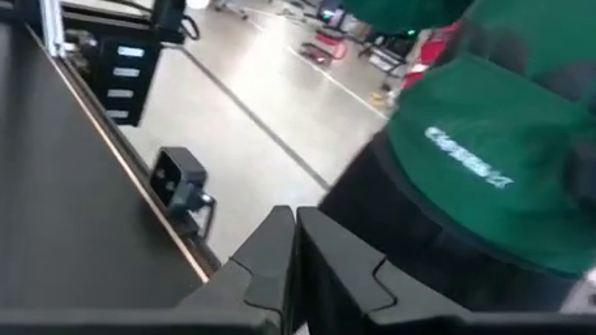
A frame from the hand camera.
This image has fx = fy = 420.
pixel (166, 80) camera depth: 277.8 centimeters
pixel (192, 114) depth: 254.5 centimeters
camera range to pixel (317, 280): 8.4 centimeters
